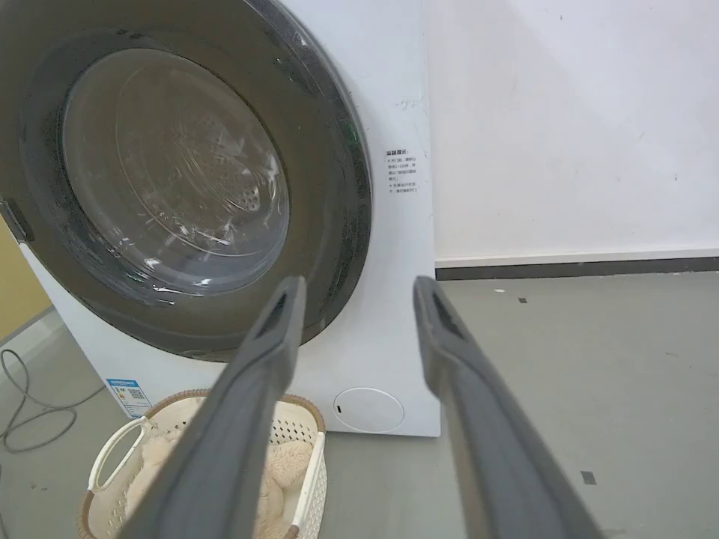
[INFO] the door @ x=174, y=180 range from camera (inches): 19
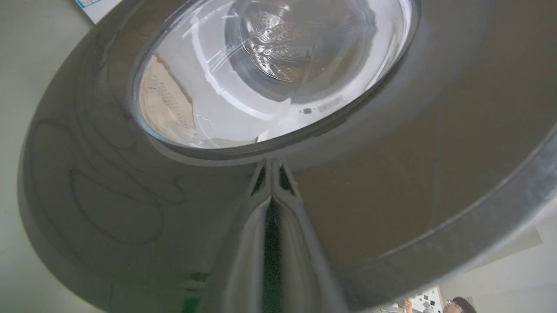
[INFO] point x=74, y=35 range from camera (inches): 18
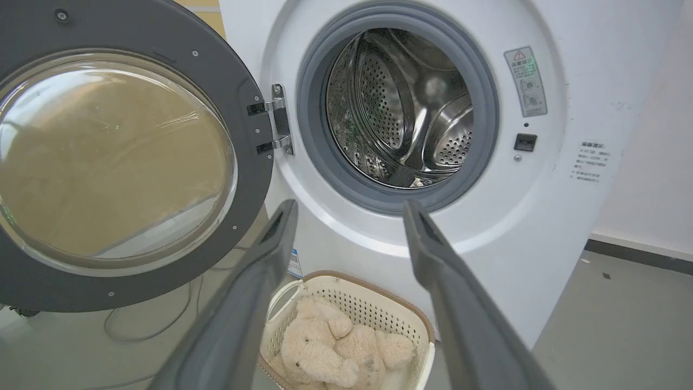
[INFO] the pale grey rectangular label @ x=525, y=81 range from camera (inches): 12
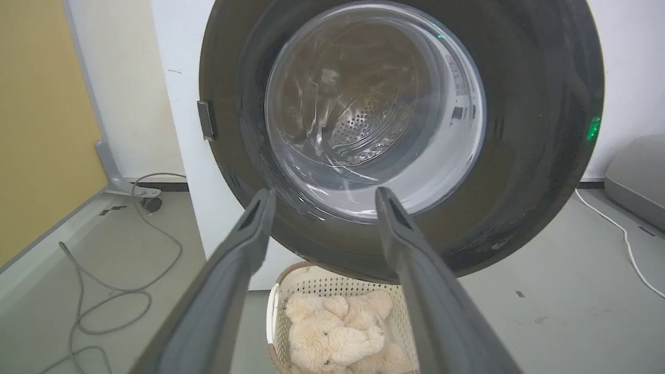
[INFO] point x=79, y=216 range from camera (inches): 34
